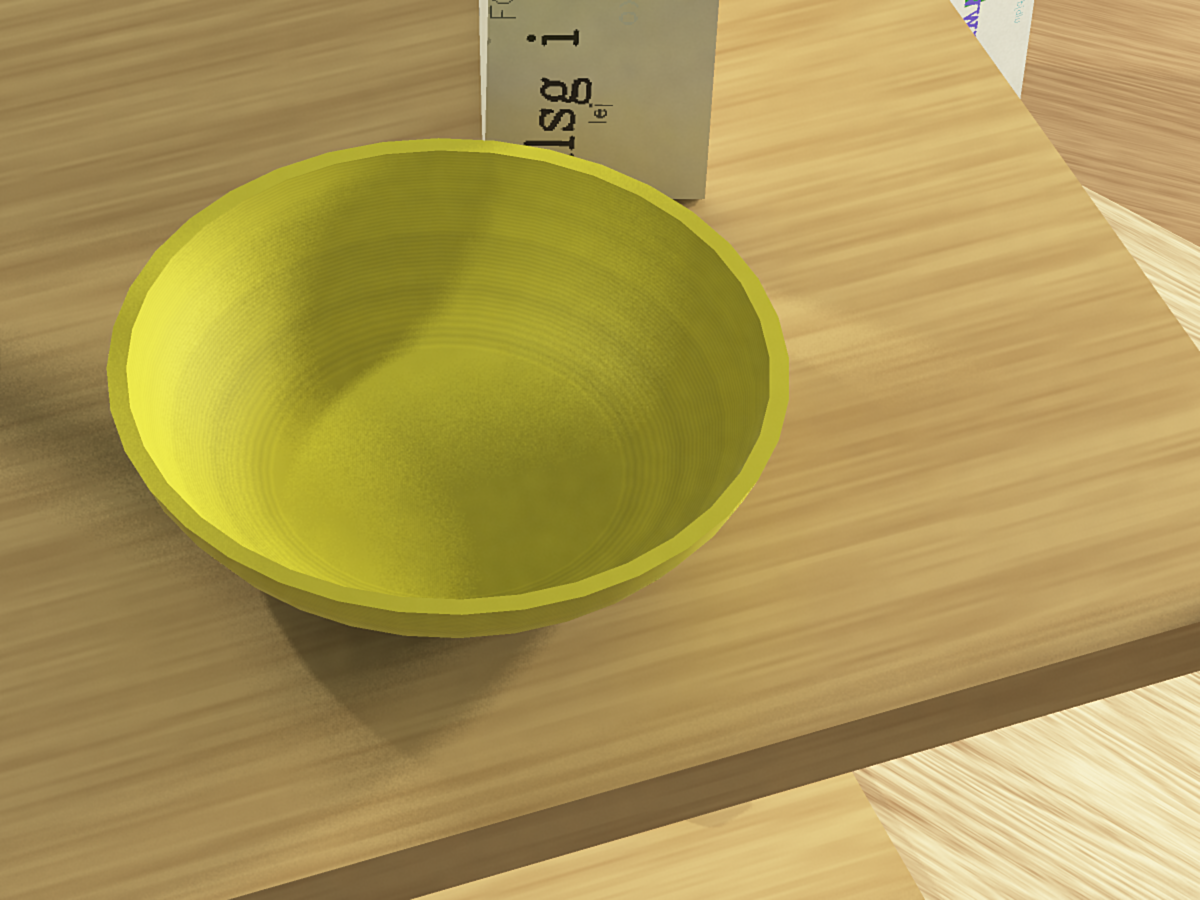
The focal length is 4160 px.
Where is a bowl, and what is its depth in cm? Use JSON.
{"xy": [448, 385], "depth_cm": 66.7}
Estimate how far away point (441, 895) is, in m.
0.872
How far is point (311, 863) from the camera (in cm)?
60.2
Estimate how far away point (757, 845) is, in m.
0.885
